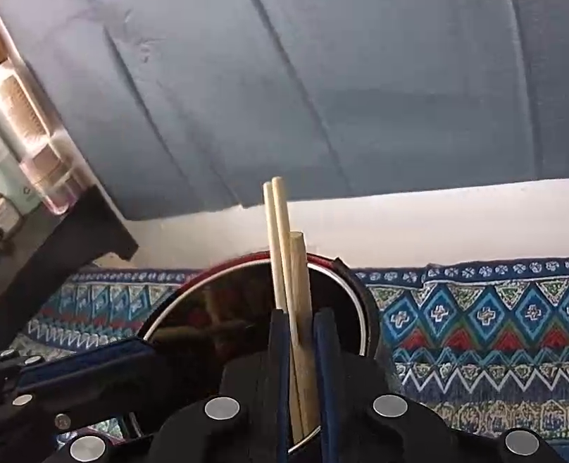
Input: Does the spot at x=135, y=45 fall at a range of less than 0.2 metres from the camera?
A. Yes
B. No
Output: B
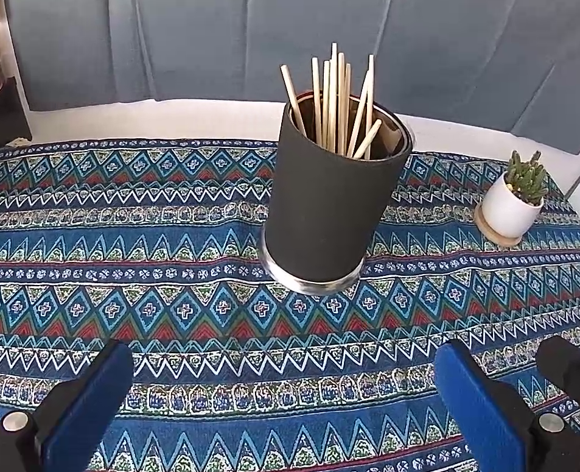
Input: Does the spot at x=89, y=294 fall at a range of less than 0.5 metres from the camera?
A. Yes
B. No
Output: A
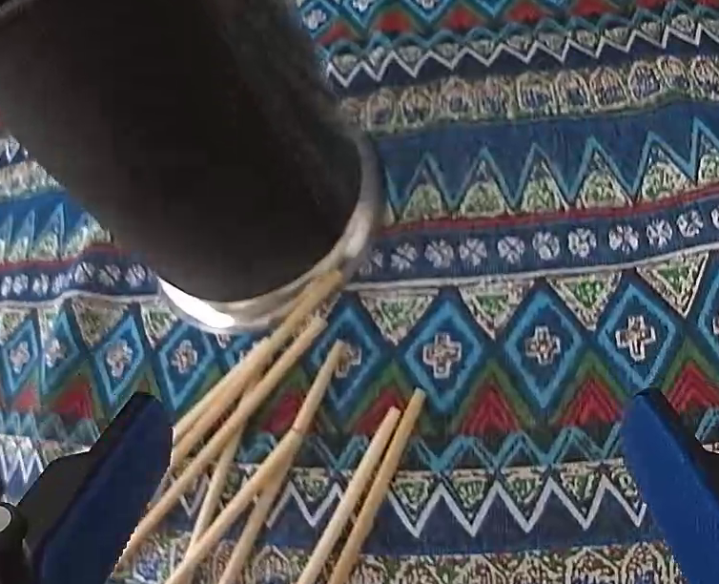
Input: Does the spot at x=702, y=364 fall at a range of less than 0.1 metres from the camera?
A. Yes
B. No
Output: B
